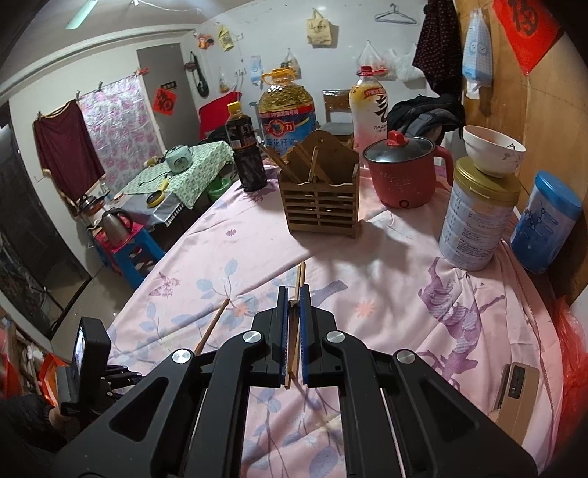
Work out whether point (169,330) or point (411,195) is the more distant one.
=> Point (411,195).
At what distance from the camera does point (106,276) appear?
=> 1.61 m.
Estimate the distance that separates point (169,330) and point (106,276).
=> 2.07 m.
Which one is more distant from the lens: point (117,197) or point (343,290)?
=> Point (117,197).
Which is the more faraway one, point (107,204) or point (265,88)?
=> Point (265,88).
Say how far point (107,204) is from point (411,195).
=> 2.25 m.
